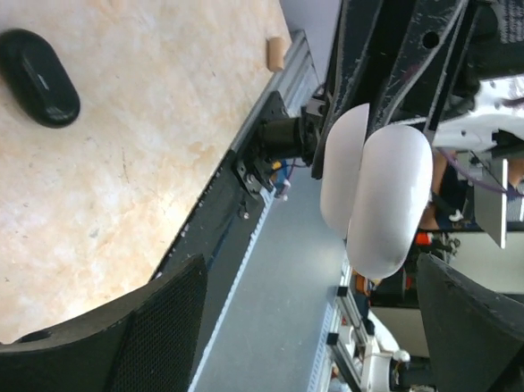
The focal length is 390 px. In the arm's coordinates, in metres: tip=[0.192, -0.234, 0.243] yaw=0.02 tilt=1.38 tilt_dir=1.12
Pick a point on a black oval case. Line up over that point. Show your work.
Black oval case: pixel (26, 60)
Where the gripper would land: (313, 264)
Offset right in the picture ≈ -0.002 m
Offset up in the picture ≈ 0.138 m
Picture right, in the arm's axes = (cos(yaw), sin(yaw)) = (cos(0.02), sin(0.02)) = (1.000, 0.020)
Picture up, in the arm's axes = (-sin(yaw), cos(yaw)) = (-0.020, 1.000)
Move = offset right · picture right + offset up · picture up = -0.002 · (1.000, 0.020) + 0.138 · (-0.020, 1.000) = (-0.005, 0.138) m
Target = tip + move = (0.192, -0.234) + (-0.005, 0.138) = (0.187, -0.096) m
Distance to move = √((-0.005)² + 0.138²) = 0.138 m
Lined up to begin with (within 0.02 m)? 0.138 ≥ 0.02, so no
